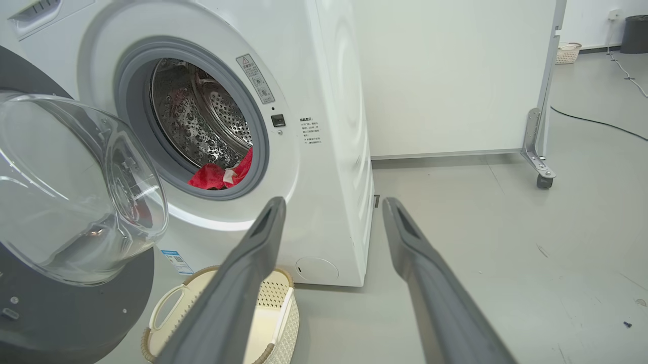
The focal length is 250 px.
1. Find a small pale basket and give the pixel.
(567, 50)
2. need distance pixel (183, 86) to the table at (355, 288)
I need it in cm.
I can't find the table in this picture.
